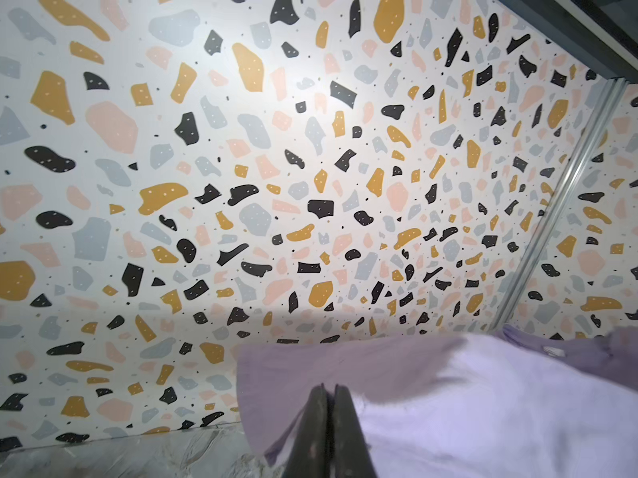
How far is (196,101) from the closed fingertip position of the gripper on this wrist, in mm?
444

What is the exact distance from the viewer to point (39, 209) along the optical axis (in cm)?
40.1

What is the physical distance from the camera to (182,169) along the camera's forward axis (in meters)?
0.439

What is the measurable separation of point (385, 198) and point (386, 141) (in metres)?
0.108

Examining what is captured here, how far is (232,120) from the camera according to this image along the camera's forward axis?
43.8cm

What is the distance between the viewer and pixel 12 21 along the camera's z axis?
1.106 feet

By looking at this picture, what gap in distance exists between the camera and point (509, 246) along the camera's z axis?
742 millimetres

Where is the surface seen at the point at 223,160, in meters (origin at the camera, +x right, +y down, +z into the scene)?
(-0.154, -0.118, 0.453)

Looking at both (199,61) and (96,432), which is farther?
(96,432)

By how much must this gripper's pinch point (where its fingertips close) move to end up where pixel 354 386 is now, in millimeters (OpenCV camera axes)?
(22, 46, 99)

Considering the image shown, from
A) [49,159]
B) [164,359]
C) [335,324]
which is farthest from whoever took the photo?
[335,324]

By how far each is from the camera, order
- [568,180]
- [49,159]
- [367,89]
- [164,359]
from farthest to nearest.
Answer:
1. [568,180]
2. [164,359]
3. [367,89]
4. [49,159]

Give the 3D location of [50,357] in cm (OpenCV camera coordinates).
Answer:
(-44.9, 18.7, 47.2)

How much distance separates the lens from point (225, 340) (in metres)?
0.568

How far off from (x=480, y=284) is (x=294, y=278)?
0.561 m

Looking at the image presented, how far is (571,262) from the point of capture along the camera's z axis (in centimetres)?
68.0

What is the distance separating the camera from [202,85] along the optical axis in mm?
411

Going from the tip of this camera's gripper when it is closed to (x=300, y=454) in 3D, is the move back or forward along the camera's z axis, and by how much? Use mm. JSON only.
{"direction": "back", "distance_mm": 29}

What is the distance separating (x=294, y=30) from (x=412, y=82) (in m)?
0.231

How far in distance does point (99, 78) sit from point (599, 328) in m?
1.086

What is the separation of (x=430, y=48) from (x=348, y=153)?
9.09 inches

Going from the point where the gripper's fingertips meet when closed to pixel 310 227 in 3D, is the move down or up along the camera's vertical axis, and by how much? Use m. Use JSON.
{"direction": "up", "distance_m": 0.074}

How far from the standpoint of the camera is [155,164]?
425mm

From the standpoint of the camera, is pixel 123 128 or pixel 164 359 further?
pixel 164 359

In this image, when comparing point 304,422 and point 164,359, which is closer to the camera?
point 304,422

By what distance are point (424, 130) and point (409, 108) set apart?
55 mm

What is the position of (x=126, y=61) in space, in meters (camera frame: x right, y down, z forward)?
(-0.250, -0.216, 0.377)
